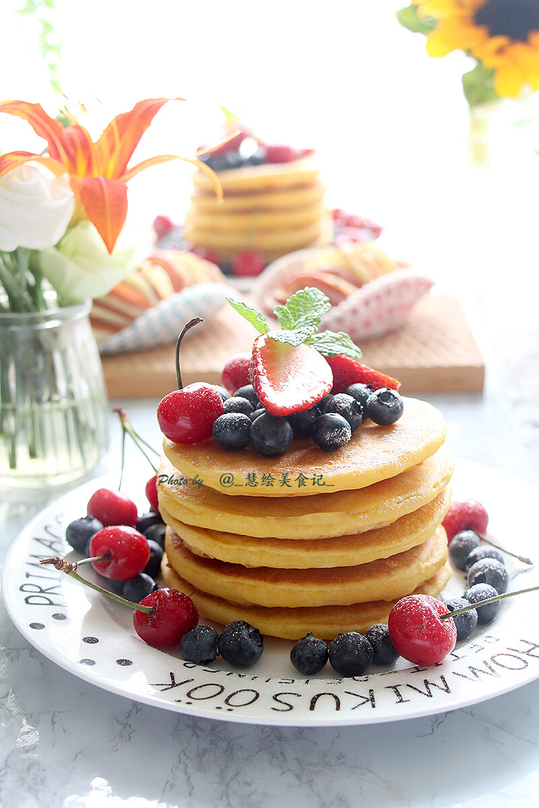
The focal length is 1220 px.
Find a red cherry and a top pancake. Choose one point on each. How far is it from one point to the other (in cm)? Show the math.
Red cherry: at (421, 629), depth ≈ 40.0 cm
Top pancake: at (313, 461), depth ≈ 42.8 cm
Difference in the image plane ≈ 6.4 cm
Depth difference = 42.8 - 40.0 = 2.8 cm
Distance = √(difference in the image plane² + depth difference²) = √(6.4² + 2.8²) = 7.0 cm
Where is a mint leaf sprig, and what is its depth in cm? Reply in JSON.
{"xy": [300, 323], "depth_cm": 46.6}
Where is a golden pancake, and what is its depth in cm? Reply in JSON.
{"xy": [305, 508], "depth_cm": 42.4}
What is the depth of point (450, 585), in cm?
47.0
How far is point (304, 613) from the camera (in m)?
0.436
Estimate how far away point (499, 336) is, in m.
0.793
